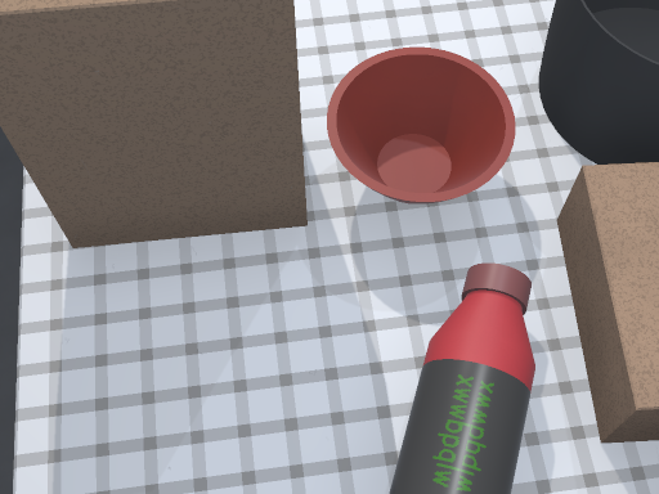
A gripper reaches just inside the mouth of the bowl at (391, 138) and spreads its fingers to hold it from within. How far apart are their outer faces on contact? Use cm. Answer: 8.1 centimetres
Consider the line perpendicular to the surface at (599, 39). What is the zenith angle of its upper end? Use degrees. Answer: 90°
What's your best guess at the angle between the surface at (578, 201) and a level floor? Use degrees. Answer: 90°
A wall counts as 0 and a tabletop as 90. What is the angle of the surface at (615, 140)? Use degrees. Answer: 3°
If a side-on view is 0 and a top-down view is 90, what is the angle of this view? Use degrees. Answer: 63°
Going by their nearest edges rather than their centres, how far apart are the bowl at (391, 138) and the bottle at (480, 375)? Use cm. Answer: 3.2 centimetres
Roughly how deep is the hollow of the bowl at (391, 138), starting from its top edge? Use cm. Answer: 3.9 centimetres
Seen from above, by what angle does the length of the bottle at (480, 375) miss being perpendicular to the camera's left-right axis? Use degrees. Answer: 17°
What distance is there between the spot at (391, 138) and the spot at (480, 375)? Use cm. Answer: 15.2 centimetres
